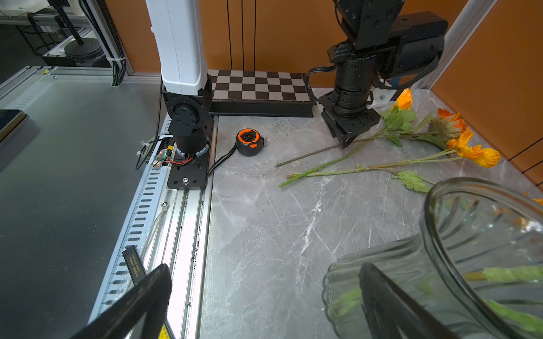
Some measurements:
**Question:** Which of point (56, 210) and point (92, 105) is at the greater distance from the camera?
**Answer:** point (92, 105)

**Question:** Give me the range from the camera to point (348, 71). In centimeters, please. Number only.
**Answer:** 27.3

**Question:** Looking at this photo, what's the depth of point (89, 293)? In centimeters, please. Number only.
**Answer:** 25.5

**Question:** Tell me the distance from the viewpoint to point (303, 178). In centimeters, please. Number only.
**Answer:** 39.3

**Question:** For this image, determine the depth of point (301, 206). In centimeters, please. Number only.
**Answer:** 35.4

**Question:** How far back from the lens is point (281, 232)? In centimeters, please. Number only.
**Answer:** 32.2

